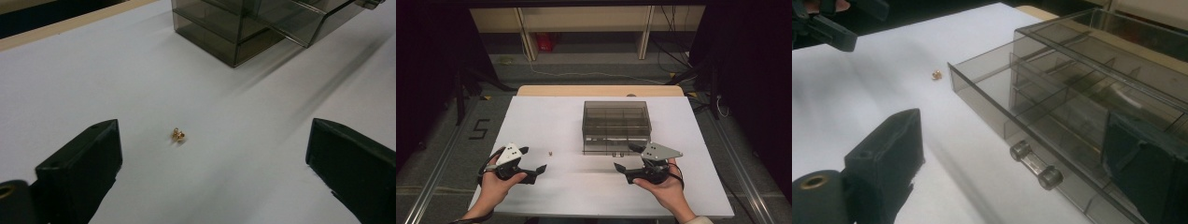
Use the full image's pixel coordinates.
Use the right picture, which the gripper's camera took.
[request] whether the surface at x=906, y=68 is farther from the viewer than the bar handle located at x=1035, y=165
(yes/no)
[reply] yes
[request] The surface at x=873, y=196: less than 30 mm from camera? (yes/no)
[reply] no
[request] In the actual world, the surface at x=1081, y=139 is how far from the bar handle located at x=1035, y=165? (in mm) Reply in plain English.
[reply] As the crow flies, the surface at x=1081, y=139 to the bar handle located at x=1035, y=165 is 97 mm.
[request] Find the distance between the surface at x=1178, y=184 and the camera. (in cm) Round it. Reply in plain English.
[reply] The surface at x=1178, y=184 appears at a camera distance of 6 cm.
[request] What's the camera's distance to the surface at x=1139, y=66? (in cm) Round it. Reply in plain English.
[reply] From the viewpoint of this photo, the surface at x=1139, y=66 is 27 cm away.
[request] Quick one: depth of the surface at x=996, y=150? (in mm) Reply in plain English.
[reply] The depth of the surface at x=996, y=150 is 262 mm.
